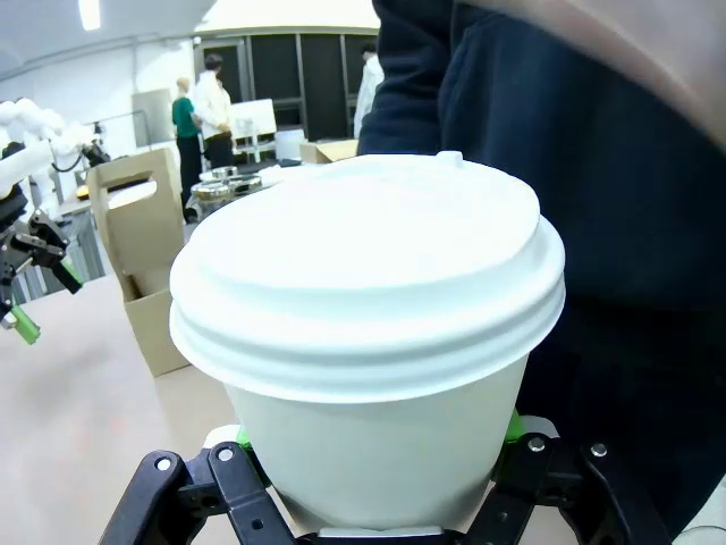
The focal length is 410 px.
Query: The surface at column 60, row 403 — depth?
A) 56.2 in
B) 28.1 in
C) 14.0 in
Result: C) 14.0 in
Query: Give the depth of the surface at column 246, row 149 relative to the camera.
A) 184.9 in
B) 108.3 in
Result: A) 184.9 in
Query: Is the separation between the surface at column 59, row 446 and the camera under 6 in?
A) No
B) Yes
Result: A) No
